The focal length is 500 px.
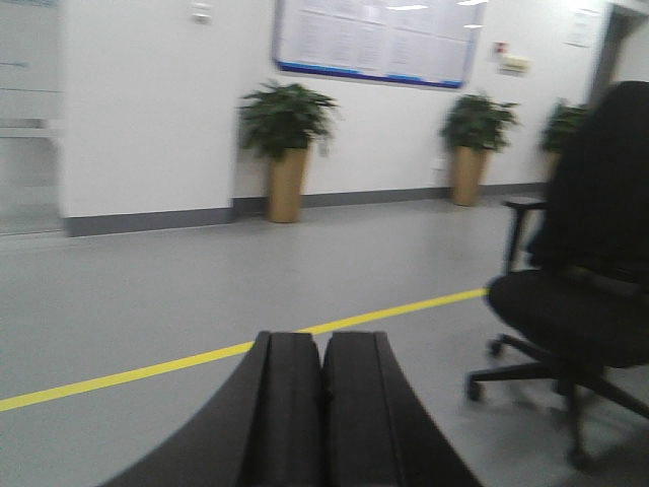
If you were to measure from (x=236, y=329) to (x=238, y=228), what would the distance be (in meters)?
1.241

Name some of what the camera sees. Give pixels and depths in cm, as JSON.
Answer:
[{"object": "notice board", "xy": [375, 40], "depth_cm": 346.6}]

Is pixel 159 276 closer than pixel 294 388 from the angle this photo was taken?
No

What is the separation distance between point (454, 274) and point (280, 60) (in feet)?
5.598

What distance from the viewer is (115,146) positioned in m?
2.786

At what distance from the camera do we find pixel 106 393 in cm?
153.1

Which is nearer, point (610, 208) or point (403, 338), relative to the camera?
point (610, 208)

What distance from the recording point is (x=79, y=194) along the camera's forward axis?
108.72 inches

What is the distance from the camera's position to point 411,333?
6.831ft

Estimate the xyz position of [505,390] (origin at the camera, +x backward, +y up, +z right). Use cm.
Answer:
(-176.1, -58.6, 66.3)

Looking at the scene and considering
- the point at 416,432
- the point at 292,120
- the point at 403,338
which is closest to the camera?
the point at 416,432

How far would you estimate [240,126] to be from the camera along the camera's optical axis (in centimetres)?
325.8

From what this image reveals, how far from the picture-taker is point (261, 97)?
3.190 metres

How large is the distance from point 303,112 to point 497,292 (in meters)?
1.932

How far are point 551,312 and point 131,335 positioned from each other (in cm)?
142.5

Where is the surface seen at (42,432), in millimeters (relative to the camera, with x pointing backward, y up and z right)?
(-1351, -567, -739)

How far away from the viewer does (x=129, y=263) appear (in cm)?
248.1

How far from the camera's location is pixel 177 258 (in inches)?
102.16
